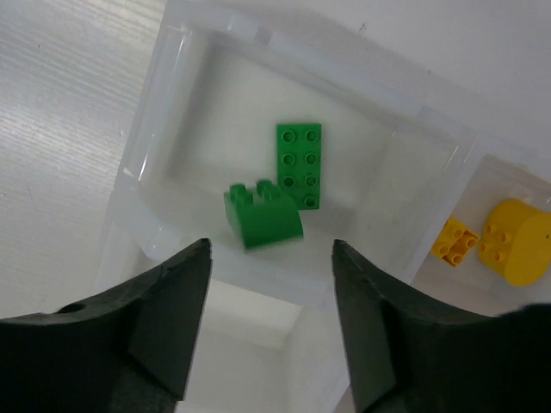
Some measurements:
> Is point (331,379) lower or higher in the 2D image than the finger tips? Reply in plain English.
In the 2D image, point (331,379) appears lower than the finger tips.
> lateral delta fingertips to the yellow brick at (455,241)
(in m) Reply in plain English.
That's 0.138 m to the right.
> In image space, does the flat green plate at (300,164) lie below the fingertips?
No.
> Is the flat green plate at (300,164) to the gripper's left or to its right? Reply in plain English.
Going by the photo, right.
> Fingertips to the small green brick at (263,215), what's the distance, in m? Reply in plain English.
The gap is 0.028 m.
